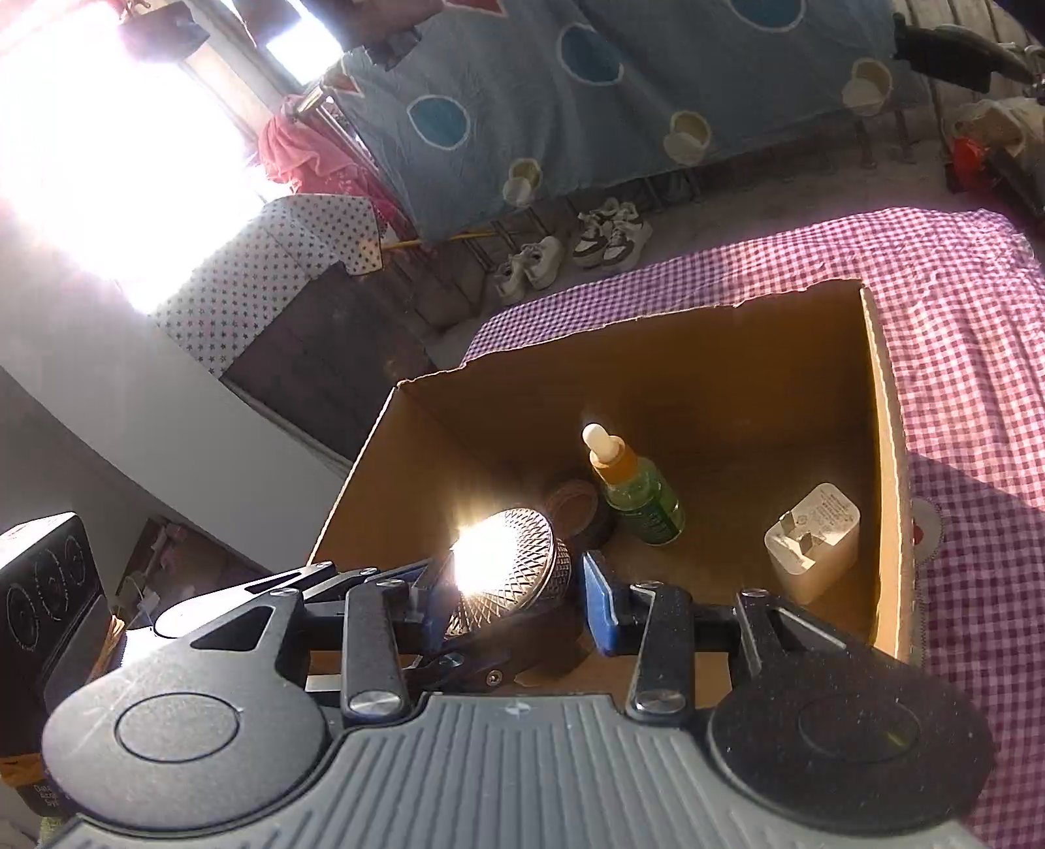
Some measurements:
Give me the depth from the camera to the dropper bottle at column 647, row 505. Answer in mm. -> The depth is 243 mm.
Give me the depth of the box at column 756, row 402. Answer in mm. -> The depth is 236 mm.
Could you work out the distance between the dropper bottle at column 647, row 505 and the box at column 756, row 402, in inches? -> It comes to 3.2 in.
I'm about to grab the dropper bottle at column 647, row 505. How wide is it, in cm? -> Best guess: 3.0 cm.
